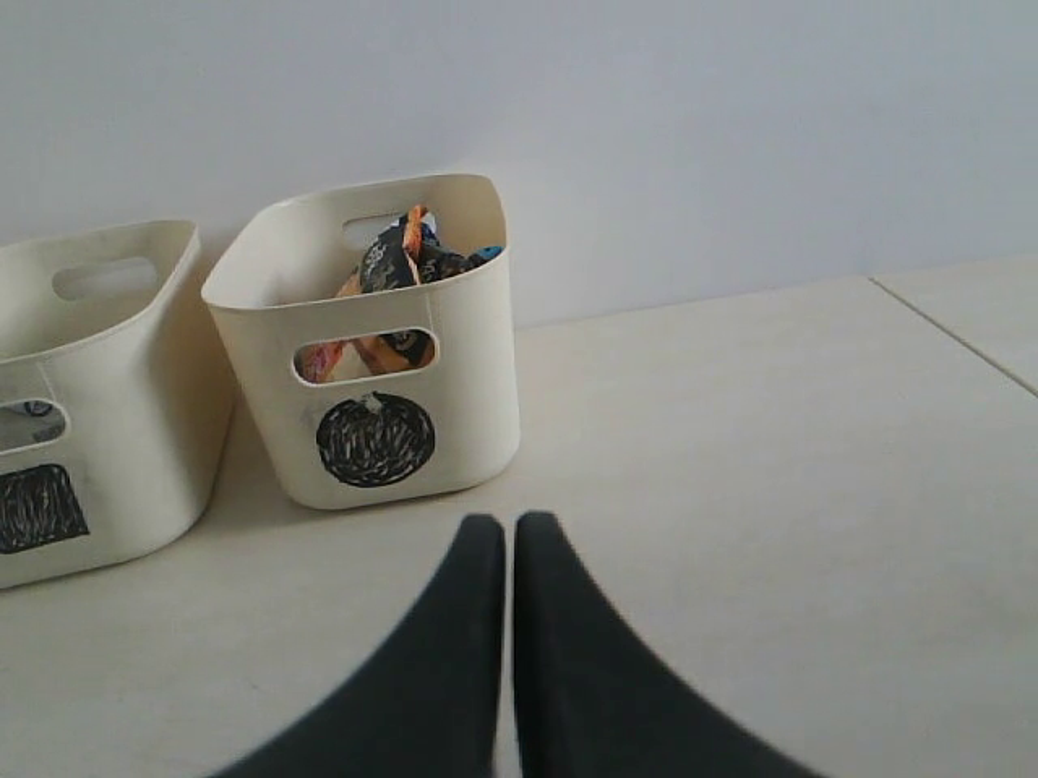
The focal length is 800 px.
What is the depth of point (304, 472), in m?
0.477
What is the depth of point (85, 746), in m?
0.357
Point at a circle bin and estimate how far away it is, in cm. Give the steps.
Position in the image: (433, 428)
Opposite edges: (234, 366), (511, 320)
Apparent span = sqrt((511 - 234)^2 + (366 - 320)^2) = 281 px
Actual span ≈ 15.7 cm
Distance = focal length * actual span / apparent span = 800 * 15.7 / 281 = 44.7 cm
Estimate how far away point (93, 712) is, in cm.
37.5
